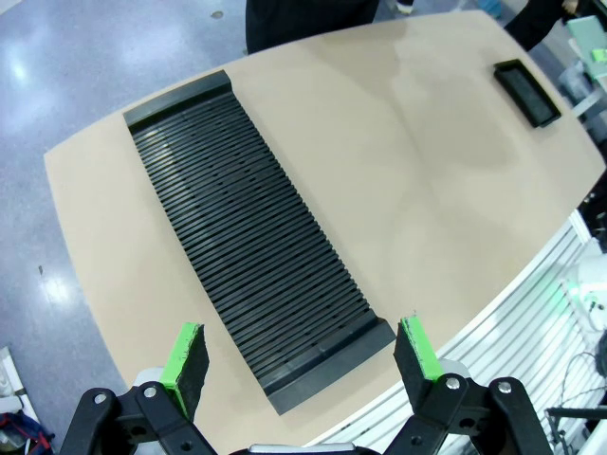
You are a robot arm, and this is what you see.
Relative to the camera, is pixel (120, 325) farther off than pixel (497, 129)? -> No.
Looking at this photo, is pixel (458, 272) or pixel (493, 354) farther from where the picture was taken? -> Pixel (493, 354).
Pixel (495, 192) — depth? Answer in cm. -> 57.6 centimetres.
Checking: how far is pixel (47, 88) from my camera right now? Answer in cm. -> 138.6 centimetres.
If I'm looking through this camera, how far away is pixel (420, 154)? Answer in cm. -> 57.0 centimetres.
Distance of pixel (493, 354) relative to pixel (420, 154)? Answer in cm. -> 45.5 centimetres.
